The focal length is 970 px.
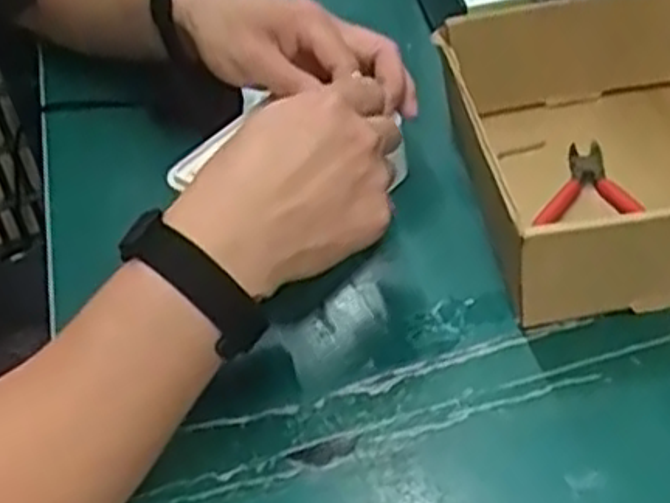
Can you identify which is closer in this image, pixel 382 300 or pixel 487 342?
pixel 487 342

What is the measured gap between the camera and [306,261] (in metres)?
0.468

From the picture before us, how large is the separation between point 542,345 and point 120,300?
218 millimetres

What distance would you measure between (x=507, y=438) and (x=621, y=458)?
0.178 ft

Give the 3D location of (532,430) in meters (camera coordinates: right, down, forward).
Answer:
(0.097, 0.088, 0.466)

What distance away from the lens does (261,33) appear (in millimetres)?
592

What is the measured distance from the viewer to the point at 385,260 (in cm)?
57.9

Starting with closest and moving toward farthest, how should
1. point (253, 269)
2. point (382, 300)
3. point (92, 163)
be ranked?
point (253, 269)
point (382, 300)
point (92, 163)

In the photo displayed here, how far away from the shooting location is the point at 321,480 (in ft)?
1.524

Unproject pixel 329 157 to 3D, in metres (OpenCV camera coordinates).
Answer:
(-0.002, -0.044, 0.460)

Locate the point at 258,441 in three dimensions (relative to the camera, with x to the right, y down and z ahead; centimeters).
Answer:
(-3.8, 9.5, 48.3)

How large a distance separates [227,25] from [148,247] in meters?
0.217

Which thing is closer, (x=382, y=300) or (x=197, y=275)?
(x=197, y=275)

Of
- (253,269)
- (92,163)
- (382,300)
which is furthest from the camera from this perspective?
(92,163)

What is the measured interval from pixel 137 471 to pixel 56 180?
36.1 centimetres

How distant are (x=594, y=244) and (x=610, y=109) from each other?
186 mm

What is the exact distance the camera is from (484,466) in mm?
456

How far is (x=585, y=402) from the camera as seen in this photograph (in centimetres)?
47.3

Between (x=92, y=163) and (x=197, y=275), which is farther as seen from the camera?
(x=92, y=163)

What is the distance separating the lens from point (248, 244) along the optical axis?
0.444 metres

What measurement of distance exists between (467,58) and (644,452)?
287mm

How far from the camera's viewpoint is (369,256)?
581mm

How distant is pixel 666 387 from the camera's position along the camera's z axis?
472mm
